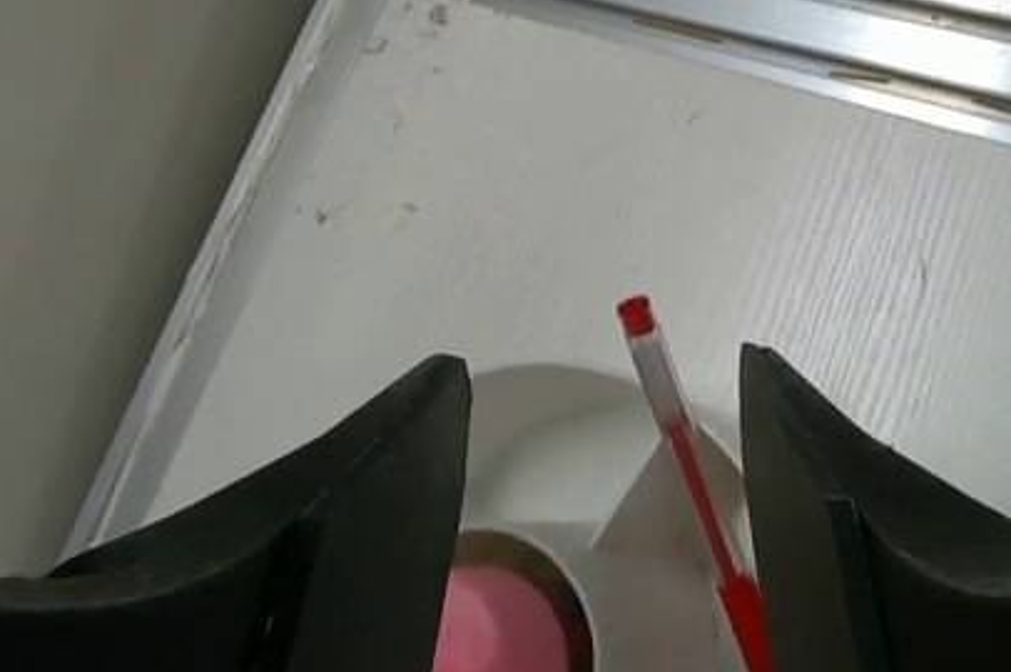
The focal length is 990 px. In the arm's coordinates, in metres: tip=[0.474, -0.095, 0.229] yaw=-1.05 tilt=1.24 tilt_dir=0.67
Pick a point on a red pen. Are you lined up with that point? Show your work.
Red pen: pixel (691, 476)
Going straight down, the gripper lands at: (858, 486)
Offset right in the image ≈ -0.024 m
Offset up in the image ≈ -0.004 m
Image right, in the arm's axes = (cos(yaw), sin(yaw)) = (cos(-1.05), sin(-1.05)) = (0.498, -0.867)
Image up, in the arm's axes = (-sin(yaw), cos(yaw)) = (0.867, 0.498)
Move = offset right × image right + offset up × image up = -0.024 × (0.498, -0.867) + (-0.004) × (0.867, 0.498) = (-0.015, 0.019) m
Goal = tip + move = (0.474, -0.095) + (-0.015, 0.019) = (0.459, -0.076) m
Length of the move = √((-0.015)² + 0.019²) = 0.024 m
Lined up (within 0.02 m)? 0.024 ≥ 0.02, so no
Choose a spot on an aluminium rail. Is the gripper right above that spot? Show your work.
Aluminium rail: pixel (957, 56)
Going straight down, the gripper lands at: (858, 486)
Offset right in the image ≈ 0.047 m
Offset up in the image ≈ 0.155 m
Image right, in the arm's axes = (cos(yaw), sin(yaw)) = (cos(-1.05), sin(-1.05)) = (0.498, -0.867)
Image up, in the arm's axes = (-sin(yaw), cos(yaw)) = (0.867, 0.498)
Move = offset right × image right + offset up × image up = 0.047 × (0.498, -0.867) + 0.155 × (0.867, 0.498) = (0.158, 0.036) m
Goal = tip + move = (0.474, -0.095) + (0.158, 0.036) = (0.632, -0.059) m
Length of the move = √(0.158² + 0.036²) = 0.162 m
Lined up (within 0.02 m)? 0.162 ≥ 0.02, so no
